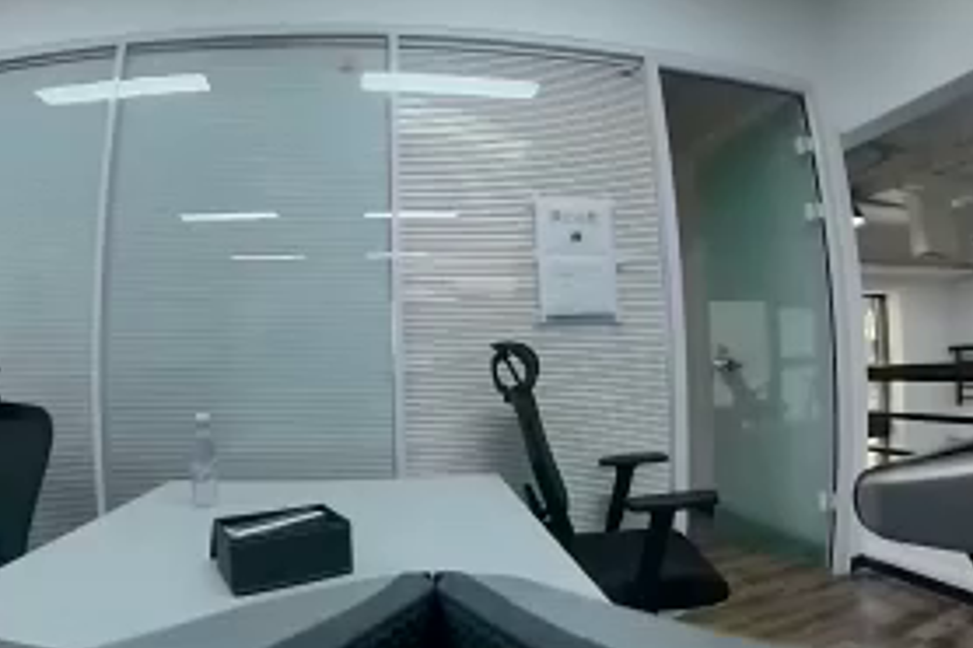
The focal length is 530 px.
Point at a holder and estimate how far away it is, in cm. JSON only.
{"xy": [281, 548], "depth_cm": 76.6}
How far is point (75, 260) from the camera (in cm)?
175.9
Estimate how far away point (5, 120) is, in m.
1.766
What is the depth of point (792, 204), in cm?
225.5
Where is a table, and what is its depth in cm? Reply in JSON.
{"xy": [124, 572], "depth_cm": 77.5}
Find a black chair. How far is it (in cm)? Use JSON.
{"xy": [642, 562], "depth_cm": 126.5}
